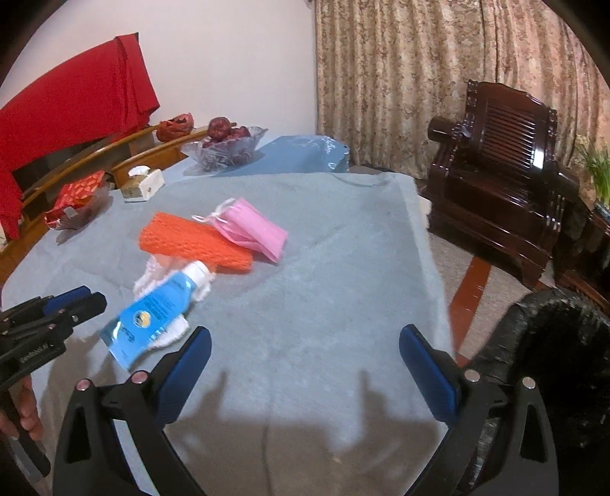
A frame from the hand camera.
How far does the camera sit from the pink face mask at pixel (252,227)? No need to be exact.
10 inches
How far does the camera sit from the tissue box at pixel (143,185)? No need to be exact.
19 inches
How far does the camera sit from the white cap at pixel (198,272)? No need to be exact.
9 inches
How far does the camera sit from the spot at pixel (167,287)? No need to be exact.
8 inches
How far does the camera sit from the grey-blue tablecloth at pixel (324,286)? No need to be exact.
9 inches
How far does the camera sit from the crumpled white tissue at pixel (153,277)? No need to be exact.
8 inches
